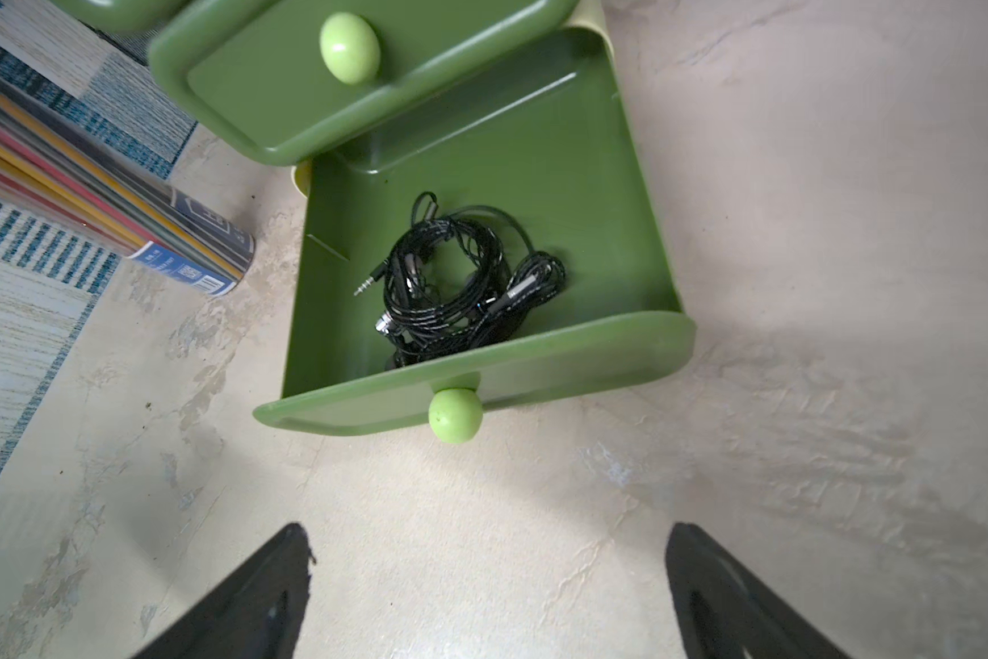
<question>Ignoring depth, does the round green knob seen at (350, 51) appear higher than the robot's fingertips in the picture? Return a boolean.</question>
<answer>True.</answer>
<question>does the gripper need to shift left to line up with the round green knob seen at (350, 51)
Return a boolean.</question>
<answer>True</answer>
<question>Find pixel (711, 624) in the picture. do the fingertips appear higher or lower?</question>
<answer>Higher.</answer>
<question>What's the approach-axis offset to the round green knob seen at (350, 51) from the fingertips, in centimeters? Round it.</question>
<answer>14 centimeters.</answer>
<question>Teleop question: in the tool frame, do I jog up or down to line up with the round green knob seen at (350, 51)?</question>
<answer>Up.</answer>
